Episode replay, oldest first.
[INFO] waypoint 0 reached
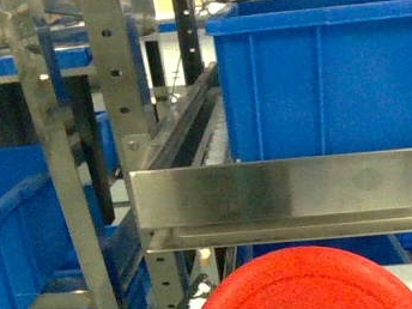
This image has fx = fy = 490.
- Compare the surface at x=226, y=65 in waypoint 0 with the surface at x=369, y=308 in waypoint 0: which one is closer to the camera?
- the surface at x=369, y=308 in waypoint 0
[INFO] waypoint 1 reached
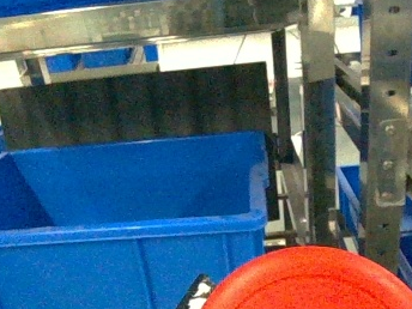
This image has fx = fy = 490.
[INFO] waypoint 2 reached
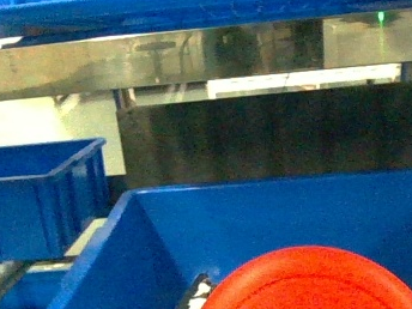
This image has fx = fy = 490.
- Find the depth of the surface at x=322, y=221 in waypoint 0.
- about 530 mm
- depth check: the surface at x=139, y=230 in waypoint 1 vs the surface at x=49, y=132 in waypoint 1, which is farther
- the surface at x=49, y=132 in waypoint 1
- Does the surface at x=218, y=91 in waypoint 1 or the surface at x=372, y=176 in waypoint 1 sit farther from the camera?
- the surface at x=218, y=91 in waypoint 1
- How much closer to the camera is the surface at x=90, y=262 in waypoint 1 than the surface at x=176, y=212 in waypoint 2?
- 100 mm
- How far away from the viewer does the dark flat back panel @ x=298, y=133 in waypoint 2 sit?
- about 619 mm
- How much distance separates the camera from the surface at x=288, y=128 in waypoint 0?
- about 511 mm
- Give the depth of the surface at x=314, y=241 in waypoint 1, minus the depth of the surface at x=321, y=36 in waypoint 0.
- 245 mm
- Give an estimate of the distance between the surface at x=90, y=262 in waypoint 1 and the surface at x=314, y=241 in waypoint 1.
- about 337 mm
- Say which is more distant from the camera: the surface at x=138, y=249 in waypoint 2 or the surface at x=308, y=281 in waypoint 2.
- the surface at x=138, y=249 in waypoint 2
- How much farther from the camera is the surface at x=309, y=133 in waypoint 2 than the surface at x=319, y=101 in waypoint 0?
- 123 mm
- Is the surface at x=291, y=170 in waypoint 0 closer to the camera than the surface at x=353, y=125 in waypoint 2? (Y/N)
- Y
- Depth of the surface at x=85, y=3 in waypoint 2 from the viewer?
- about 305 mm
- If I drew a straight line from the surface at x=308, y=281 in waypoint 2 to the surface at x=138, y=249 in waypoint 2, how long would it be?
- about 555 mm
